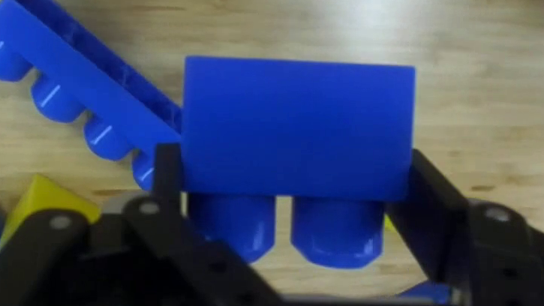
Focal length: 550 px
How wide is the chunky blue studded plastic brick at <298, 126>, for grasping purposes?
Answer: about 62mm
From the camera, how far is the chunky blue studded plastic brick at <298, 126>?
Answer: about 149mm
